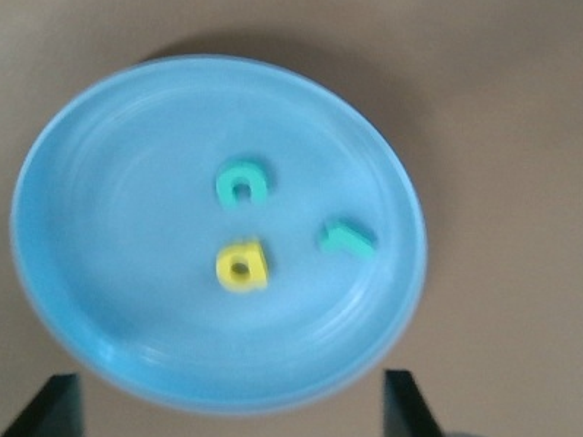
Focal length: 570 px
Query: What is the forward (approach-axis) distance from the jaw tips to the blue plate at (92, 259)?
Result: 13.1 centimeters
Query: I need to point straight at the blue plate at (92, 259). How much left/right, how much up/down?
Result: 8.3 centimeters left / 0.7 centimeters up
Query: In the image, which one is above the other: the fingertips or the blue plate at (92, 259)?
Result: the blue plate at (92, 259)
